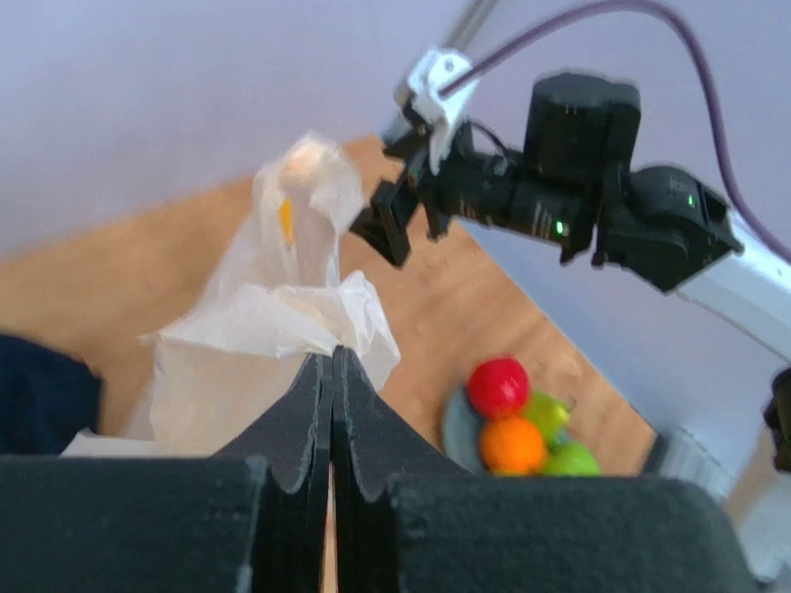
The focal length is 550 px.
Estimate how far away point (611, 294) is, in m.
0.905
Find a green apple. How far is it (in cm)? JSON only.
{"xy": [544, 412], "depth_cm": 69.0}
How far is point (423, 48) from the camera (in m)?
0.890
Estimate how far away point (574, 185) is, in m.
0.390
